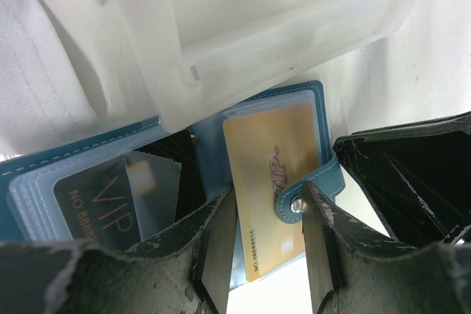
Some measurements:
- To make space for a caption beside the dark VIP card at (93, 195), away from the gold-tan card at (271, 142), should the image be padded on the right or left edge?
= left
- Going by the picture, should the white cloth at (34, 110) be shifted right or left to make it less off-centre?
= right
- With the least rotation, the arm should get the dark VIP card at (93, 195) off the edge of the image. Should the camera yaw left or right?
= right
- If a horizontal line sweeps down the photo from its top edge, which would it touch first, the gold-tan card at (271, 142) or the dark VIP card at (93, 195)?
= the gold-tan card
